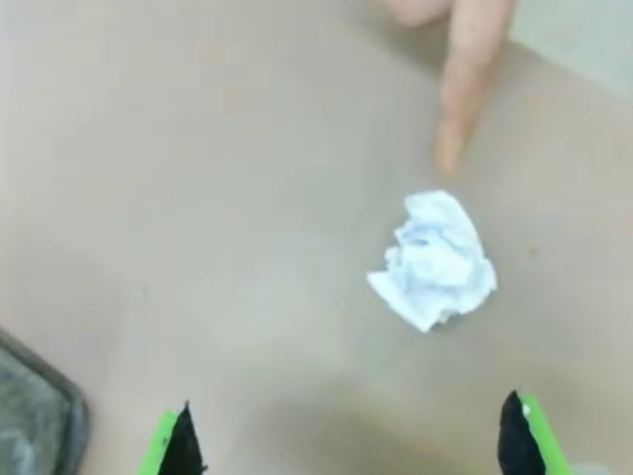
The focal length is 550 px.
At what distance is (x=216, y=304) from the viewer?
27.4 centimetres

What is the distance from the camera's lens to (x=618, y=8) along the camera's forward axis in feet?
3.748

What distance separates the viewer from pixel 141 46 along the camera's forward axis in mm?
299

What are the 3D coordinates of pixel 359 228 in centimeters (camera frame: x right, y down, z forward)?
(2.0, -0.4, 26.7)

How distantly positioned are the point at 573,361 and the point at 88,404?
25.4 centimetres

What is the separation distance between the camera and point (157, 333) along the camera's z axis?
278 millimetres

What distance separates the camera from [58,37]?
31.2cm

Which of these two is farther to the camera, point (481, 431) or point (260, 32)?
point (260, 32)

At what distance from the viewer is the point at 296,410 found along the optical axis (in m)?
0.262

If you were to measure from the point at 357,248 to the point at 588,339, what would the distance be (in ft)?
0.398

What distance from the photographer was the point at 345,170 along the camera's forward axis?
0.272m

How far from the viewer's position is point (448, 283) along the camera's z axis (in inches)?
8.33

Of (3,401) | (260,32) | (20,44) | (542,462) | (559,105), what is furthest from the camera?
(20,44)

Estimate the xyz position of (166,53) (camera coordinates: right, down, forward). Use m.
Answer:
(-0.084, -0.104, 0.296)

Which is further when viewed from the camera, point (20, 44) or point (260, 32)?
point (20, 44)

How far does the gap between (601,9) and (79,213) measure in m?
1.304

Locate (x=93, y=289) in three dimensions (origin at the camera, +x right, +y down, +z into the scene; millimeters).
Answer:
(-122, 27, 287)

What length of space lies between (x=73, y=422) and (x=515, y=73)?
0.297 m

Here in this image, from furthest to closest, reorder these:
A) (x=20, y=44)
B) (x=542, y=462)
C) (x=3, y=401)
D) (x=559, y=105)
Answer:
(x=20, y=44) → (x=559, y=105) → (x=3, y=401) → (x=542, y=462)

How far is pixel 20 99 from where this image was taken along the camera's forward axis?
31.1 centimetres

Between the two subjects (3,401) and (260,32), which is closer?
(3,401)

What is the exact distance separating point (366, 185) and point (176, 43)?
136 mm
